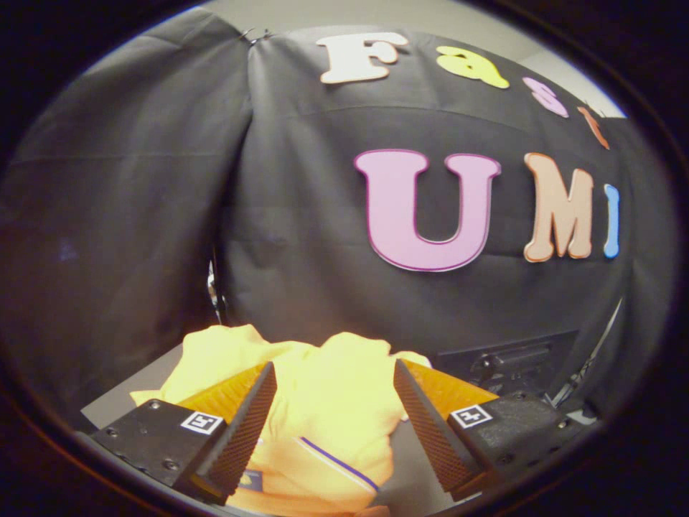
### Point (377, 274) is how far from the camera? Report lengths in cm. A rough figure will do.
~54 cm

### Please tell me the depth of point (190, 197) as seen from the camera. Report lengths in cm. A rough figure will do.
~41 cm

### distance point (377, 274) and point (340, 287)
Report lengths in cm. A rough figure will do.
~9 cm

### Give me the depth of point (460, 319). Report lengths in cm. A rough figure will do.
~53 cm

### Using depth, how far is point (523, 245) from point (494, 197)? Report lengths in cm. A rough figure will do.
~16 cm

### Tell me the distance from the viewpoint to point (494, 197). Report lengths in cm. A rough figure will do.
~46 cm

